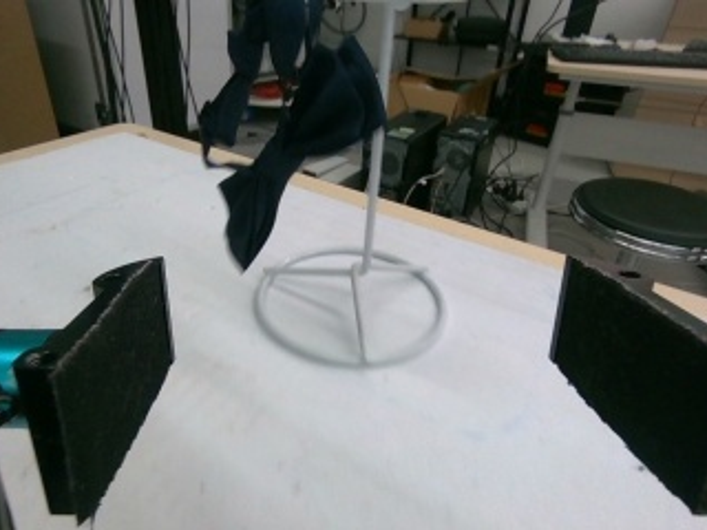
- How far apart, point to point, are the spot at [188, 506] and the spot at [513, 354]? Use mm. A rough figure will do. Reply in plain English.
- The spot at [188, 506] and the spot at [513, 354] sit about 212 mm from each other.
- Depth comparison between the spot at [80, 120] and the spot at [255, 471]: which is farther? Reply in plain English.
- Looking at the spot at [80, 120] and the spot at [255, 471], the one further back is the spot at [80, 120].
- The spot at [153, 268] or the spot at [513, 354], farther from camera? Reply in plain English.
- Ranking the spot at [153, 268] and the spot at [513, 354] by depth, the farther comes out as the spot at [513, 354].
